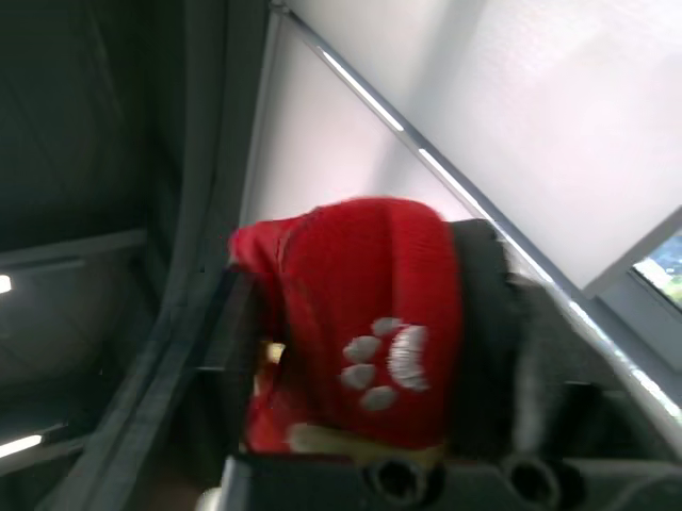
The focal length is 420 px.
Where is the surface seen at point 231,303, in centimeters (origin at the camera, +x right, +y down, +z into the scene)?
(-2.1, 0.9, 7.7)

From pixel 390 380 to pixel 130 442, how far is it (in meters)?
0.046

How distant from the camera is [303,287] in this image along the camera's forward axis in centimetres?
8.0

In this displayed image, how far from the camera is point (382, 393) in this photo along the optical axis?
0.081m

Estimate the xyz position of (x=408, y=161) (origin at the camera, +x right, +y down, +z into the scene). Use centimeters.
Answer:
(17.4, -24.9, 110.0)

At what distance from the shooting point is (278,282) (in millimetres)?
85

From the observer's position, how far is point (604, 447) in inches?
2.68

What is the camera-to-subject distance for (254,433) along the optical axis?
94 millimetres

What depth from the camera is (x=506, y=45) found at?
80.4 centimetres

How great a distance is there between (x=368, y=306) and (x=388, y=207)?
2.4 cm

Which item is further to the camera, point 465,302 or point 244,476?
point 465,302

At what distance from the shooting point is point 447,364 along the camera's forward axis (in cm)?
7.9

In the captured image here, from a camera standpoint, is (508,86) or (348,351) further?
(508,86)

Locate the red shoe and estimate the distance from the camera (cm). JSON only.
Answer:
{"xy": [362, 267], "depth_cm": 8.2}

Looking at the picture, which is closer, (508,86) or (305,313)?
(305,313)

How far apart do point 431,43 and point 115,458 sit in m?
1.014

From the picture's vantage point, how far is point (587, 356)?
72mm
